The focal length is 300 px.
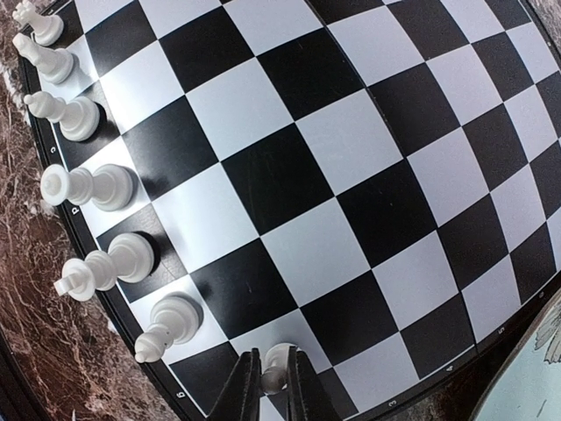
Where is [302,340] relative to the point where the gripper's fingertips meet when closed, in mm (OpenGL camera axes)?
(12, 0, -18)

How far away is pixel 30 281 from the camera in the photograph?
0.132 meters

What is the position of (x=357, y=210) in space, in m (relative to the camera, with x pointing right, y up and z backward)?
(0.032, 0.000, -0.109)

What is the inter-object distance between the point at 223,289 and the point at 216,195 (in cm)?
3.6

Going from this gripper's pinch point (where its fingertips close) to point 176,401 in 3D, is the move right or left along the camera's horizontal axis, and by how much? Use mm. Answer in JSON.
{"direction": "left", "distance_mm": 45}

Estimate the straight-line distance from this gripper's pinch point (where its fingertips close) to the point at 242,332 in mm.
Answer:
23

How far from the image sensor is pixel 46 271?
13.1 cm

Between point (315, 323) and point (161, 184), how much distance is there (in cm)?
8.0

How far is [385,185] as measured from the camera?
10.9 centimetres

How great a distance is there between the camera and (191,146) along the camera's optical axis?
0.360ft

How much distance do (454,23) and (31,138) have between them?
22.9 cm

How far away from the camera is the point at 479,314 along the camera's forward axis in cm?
11.0

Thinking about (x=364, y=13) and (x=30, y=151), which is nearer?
(x=364, y=13)

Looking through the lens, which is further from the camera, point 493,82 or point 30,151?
point 30,151

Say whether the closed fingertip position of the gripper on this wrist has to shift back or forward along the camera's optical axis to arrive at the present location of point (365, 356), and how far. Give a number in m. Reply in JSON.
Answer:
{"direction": "forward", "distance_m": 0.018}

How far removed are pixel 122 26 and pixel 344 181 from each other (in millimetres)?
122

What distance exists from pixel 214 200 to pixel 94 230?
2.18 inches

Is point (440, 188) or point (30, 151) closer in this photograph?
point (440, 188)

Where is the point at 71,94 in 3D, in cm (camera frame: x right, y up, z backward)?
(-9.3, 5.4, -11.0)

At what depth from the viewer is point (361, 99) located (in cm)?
10.8

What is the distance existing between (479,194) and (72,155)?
0.178 m

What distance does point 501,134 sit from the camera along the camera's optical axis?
10.6cm

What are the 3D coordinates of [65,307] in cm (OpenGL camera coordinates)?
(-11.3, -5.3, -13.2)

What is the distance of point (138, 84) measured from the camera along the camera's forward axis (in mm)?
110

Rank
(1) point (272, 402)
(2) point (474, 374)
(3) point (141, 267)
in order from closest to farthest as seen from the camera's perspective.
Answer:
1. (1) point (272, 402)
2. (3) point (141, 267)
3. (2) point (474, 374)

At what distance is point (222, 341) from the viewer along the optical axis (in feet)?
0.369

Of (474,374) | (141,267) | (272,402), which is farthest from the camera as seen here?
(474,374)
